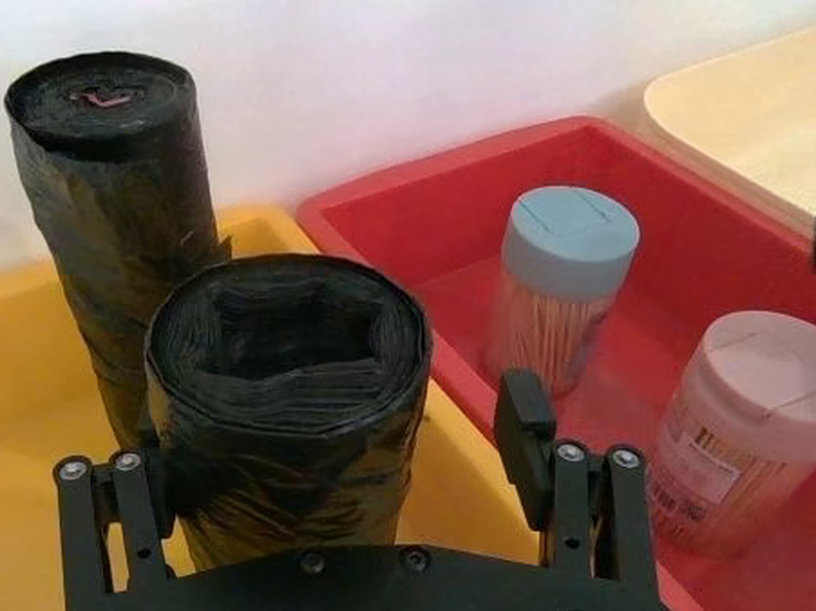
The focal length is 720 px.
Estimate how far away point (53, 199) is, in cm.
17.8
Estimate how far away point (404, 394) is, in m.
0.130
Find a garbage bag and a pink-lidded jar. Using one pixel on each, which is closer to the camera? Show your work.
Garbage bag: at (105, 129), depth ~ 16.8 cm
Pink-lidded jar: at (773, 391), depth ~ 21.9 cm
Depths: 16.8 < 21.9
Closer to the camera: garbage bag
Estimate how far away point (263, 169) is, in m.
0.300
